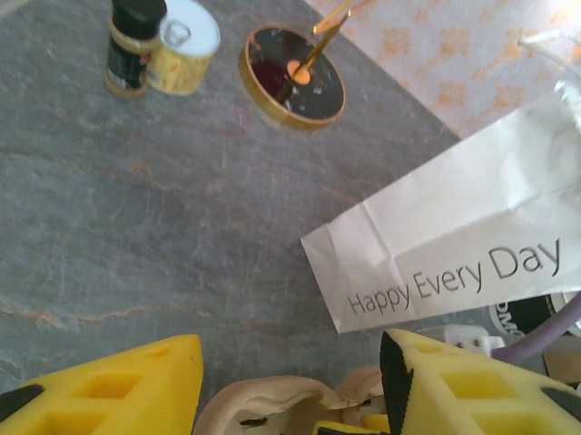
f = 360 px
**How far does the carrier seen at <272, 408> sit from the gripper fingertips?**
It measures 6.5 in.

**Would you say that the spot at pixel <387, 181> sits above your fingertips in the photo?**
Yes.

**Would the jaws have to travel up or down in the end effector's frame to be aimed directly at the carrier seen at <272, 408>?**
The gripper should go down.

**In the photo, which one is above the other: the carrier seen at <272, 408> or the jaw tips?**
The jaw tips appear above the carrier seen at <272, 408> in the photo.

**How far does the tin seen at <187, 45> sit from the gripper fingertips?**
It measures 13.1 in.

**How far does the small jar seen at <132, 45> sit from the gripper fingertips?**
It measures 11.7 in.

